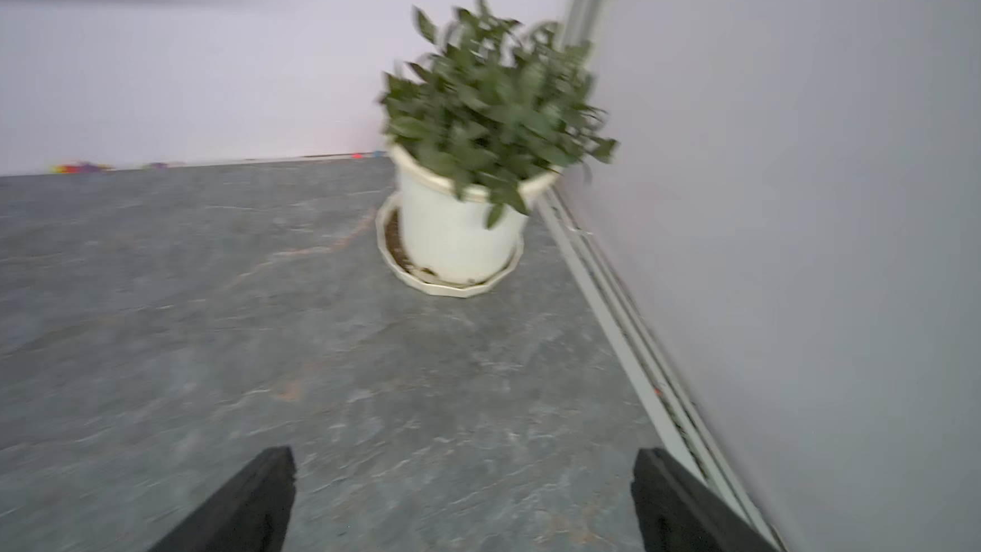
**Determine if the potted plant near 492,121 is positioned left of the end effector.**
no

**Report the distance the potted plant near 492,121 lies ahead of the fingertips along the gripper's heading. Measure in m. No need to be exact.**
0.22

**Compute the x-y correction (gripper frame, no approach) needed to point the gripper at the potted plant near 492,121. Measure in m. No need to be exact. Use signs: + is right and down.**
(0.02, -0.05)

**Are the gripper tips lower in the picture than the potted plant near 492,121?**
yes

